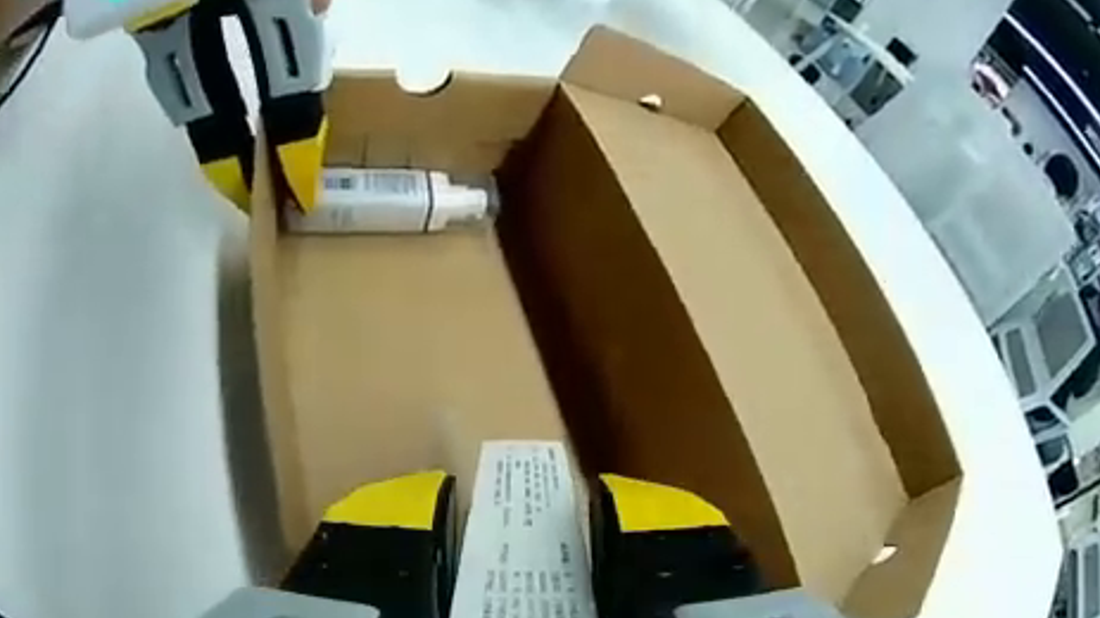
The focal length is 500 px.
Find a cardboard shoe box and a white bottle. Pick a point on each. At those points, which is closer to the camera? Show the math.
Cardboard shoe box: at (668, 310), depth ≈ 20.6 cm
White bottle: at (357, 198), depth ≈ 26.0 cm
Depths: 20.6 < 26.0
Answer: cardboard shoe box
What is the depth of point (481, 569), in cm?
8.6
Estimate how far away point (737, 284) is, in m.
0.228
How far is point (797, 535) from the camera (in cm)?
14.4
